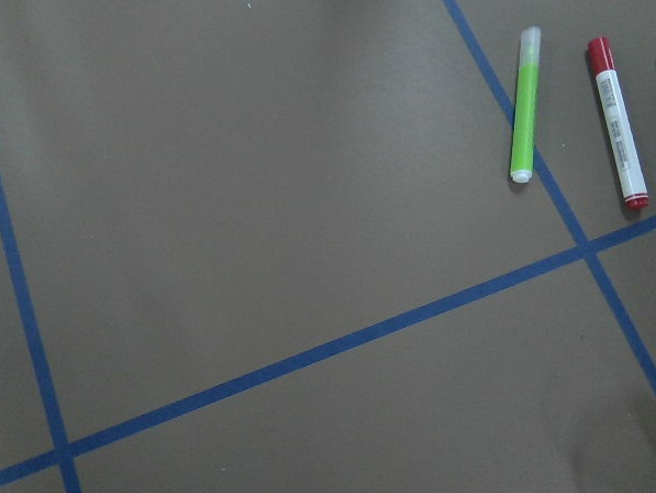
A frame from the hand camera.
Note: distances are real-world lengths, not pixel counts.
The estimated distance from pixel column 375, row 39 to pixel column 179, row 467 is 0.361 meters.
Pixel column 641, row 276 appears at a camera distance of 0.379 meters.
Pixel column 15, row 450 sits 0.347 meters from the camera.
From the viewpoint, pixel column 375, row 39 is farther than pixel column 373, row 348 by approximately 0.061 meters.
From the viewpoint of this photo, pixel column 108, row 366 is 0.361 meters away.
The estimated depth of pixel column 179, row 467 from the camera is 0.345 meters.
